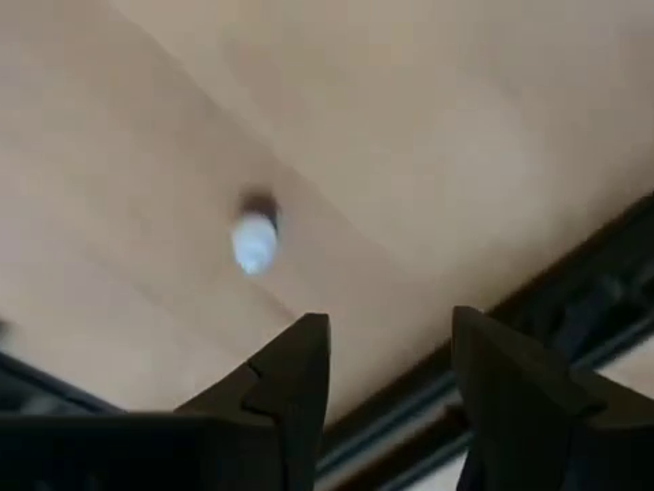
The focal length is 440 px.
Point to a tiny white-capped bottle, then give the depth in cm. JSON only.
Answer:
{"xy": [255, 243], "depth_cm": 18.2}

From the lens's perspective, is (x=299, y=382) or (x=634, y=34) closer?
(x=299, y=382)

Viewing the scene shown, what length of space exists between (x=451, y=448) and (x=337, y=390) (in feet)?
0.26

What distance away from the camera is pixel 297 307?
23.7 cm

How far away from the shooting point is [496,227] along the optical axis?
0.715 ft

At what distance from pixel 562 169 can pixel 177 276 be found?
19.4 cm

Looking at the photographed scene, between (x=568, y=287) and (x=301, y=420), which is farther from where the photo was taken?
(x=568, y=287)

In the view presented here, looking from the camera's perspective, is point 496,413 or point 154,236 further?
point 154,236

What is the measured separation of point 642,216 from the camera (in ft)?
0.69

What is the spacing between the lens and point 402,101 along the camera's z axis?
0.18 meters

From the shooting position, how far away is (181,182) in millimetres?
199

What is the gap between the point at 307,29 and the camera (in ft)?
0.56

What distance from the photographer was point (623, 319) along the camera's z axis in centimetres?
22.3

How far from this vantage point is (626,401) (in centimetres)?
5.9

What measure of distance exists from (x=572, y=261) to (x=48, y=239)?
0.857 feet

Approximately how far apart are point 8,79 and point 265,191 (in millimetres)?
106

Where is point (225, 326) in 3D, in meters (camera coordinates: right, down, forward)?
(-0.055, 0.044, 0.241)

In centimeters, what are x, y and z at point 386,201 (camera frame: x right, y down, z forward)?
(2.8, -2.1, 20.8)
